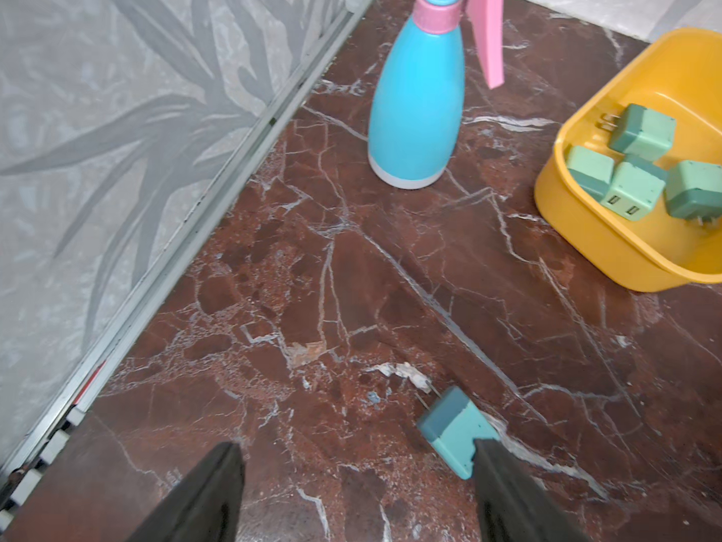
| fingertip plane to the teal plug at pixel (696, 193) | 24.0 cm. |
| gripper centering move for the teal plug at pixel (696, 193) | 31.0 cm right, 0.4 cm up. |
| the spray bottle at pixel (416, 104) L/R of the fingertips | Right. |
| forward fingertip travel left to the spray bottle at pixel (416, 104) | 22.1 cm. |
